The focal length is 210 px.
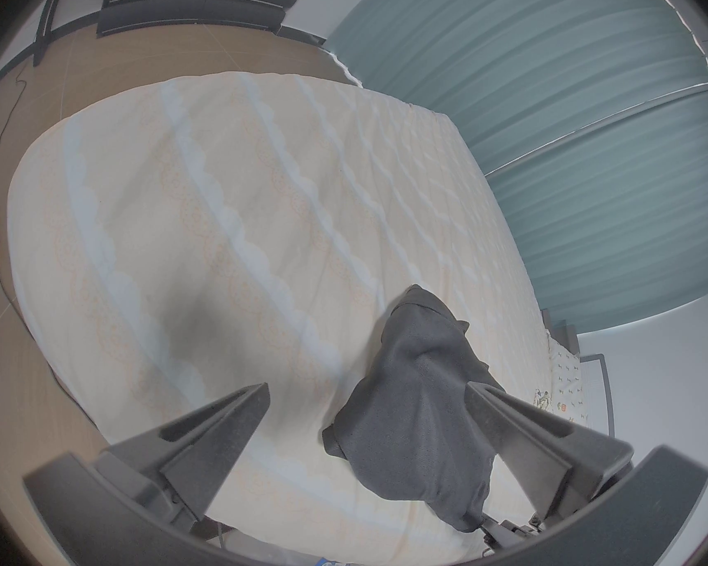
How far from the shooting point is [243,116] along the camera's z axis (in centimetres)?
14.0

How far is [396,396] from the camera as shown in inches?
5.56

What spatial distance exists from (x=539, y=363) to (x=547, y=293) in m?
1.032

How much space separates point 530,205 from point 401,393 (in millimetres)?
1676

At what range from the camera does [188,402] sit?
8.9 cm

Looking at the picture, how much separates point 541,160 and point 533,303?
3.066 ft

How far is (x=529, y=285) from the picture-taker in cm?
106.9

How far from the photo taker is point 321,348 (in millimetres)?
151

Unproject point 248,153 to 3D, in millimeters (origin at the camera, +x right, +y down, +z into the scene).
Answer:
(-83, -100, 142)

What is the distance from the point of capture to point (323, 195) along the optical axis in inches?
7.28

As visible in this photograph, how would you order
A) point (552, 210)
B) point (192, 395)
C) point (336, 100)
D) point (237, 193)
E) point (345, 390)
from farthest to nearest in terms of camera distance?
point (552, 210) → point (336, 100) → point (345, 390) → point (237, 193) → point (192, 395)

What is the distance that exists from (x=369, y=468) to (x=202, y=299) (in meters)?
0.157

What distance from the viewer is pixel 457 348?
0.184 m

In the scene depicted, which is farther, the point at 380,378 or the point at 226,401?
the point at 380,378

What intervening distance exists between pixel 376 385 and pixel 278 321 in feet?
0.262

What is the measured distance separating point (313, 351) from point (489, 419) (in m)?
0.115

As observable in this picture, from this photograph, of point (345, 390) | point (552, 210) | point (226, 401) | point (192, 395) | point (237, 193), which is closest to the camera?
point (226, 401)

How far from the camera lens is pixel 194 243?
4.30 inches

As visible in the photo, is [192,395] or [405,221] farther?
[405,221]

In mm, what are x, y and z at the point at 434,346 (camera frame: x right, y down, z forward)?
(70, 55, 174)

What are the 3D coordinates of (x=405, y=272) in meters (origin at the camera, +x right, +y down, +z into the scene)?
(0.058, -0.012, 0.238)

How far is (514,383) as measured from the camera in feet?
1.413

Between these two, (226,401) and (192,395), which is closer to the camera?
(226,401)
